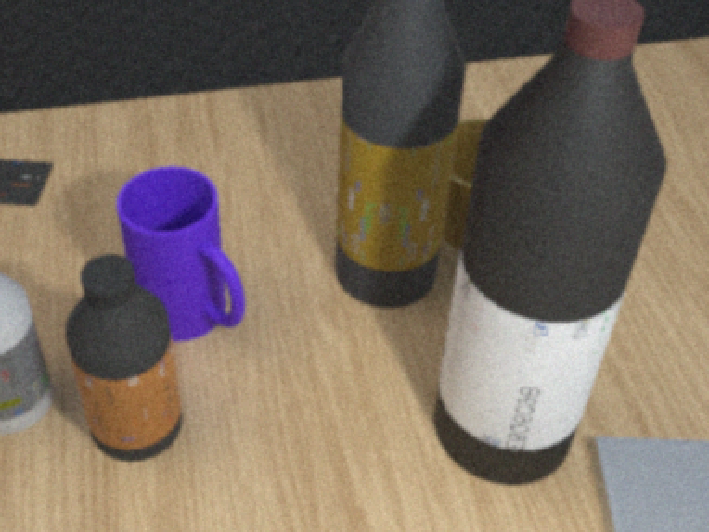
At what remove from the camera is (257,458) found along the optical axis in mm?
627

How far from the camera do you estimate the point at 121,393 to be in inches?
22.34

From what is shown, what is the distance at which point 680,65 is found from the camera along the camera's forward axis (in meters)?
0.937

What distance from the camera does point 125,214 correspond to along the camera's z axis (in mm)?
645

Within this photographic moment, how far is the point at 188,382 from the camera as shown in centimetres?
66.4

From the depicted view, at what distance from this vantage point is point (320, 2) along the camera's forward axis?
259.8 cm

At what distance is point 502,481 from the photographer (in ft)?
2.037

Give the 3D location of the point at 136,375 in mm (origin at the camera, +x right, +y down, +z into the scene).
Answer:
(-125, 63, 560)

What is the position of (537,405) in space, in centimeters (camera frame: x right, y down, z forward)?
(10.0, 7.7, 56.2)

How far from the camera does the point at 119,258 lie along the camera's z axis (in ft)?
1.787

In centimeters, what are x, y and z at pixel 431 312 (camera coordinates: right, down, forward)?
(5.4, 3.3, 71.7)

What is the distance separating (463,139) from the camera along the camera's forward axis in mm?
754
